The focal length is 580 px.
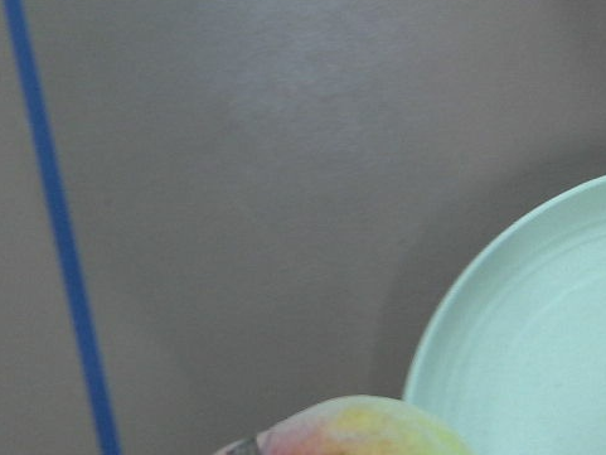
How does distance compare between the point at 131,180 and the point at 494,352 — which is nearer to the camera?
the point at 494,352

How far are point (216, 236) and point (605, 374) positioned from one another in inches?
7.23

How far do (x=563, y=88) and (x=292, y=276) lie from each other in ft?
0.50

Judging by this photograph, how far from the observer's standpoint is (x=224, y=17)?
11.70 inches

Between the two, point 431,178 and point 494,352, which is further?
point 431,178

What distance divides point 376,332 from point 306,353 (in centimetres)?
3.4

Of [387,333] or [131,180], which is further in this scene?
[131,180]

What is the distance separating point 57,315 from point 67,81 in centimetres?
12.0

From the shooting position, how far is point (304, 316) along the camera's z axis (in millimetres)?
270

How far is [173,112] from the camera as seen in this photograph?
0.29m

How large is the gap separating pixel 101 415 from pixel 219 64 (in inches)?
7.10

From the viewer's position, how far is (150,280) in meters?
0.28

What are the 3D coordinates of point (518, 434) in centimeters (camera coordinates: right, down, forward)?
(9.0, 8.7, 24.1)

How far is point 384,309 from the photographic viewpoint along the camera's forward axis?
0.875 feet

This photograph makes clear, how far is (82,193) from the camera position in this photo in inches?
11.45

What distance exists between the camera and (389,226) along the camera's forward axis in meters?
0.27

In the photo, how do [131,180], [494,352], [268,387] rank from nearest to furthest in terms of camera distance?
[494,352]
[268,387]
[131,180]

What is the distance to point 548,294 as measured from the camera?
0.25 m

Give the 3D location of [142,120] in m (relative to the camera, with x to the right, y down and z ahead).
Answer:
(-0.080, -0.053, 0.293)

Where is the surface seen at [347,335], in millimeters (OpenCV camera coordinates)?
(20, 50, 267)

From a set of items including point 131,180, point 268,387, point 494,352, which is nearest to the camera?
point 494,352

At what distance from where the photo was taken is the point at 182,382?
27.2 cm

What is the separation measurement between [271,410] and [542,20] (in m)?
0.22
